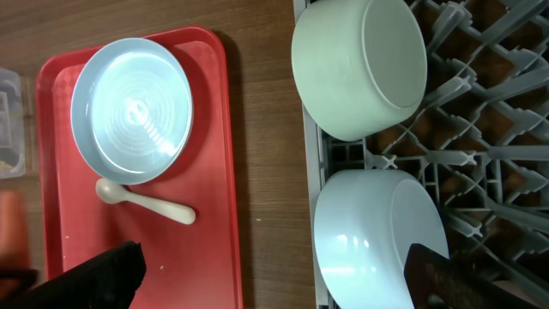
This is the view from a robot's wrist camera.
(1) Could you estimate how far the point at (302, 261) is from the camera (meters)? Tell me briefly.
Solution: From the viewpoint of this photo, the point at (302, 261) is 0.31 m away.
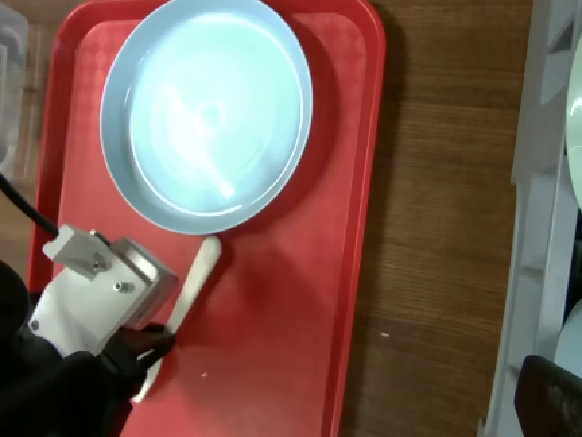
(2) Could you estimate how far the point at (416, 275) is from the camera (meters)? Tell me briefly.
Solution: From the viewpoint of this photo, the point at (416, 275) is 0.29 m away.
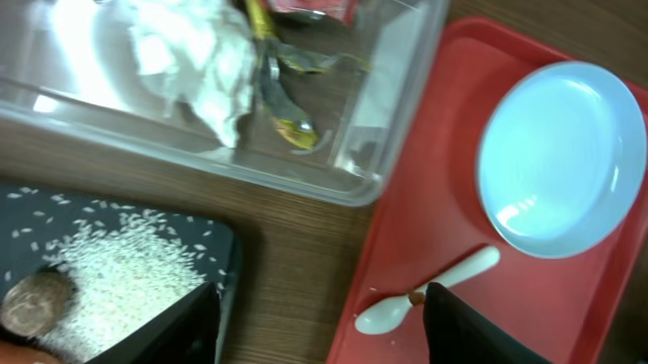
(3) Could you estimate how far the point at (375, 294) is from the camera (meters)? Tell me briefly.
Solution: From the viewpoint of this photo, the point at (375, 294) is 0.31 m away.
